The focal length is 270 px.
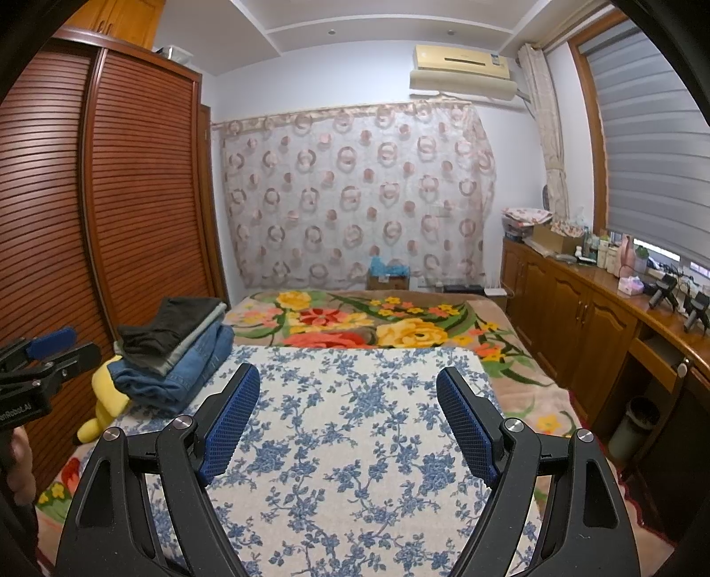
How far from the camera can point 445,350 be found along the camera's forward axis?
1.772ft

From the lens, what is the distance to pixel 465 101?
5.350ft

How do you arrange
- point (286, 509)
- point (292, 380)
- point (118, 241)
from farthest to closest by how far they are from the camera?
1. point (118, 241)
2. point (292, 380)
3. point (286, 509)

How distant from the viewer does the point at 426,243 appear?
2103mm

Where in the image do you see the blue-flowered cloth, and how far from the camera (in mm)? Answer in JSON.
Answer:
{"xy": [355, 444], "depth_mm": 343}

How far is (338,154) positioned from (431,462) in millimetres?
2120

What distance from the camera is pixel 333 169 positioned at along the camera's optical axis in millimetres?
2000

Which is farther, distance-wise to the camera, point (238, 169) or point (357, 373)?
point (238, 169)

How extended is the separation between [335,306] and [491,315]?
826 millimetres

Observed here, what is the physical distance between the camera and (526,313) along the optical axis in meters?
1.661

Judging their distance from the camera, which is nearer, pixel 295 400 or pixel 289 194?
pixel 295 400

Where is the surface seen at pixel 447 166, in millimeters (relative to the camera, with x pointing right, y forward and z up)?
(774, 1856, 991)

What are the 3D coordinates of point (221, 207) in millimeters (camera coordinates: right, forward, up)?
(-1128, 2177, 770)

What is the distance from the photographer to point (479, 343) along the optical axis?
101.4 cm

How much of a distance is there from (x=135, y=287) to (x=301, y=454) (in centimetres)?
95.6

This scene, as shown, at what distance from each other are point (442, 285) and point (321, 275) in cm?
101.1

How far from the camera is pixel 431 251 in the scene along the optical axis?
2.113 metres

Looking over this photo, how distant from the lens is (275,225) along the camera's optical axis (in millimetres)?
2199
